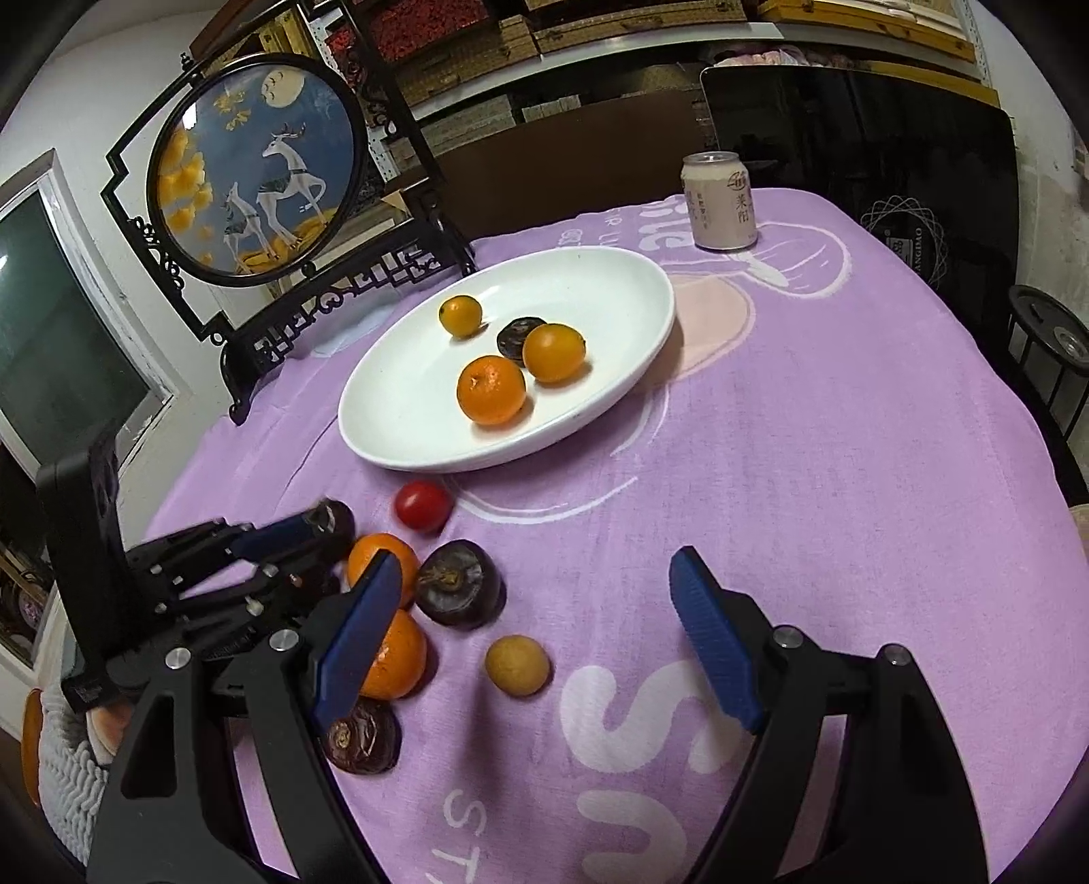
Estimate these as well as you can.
Question: Can you work out the 3D position of the tangerine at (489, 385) relative to the camera? Please use x forward, y right, z up and give the numbers in millimetres.
Answer: (231, -27, 33)

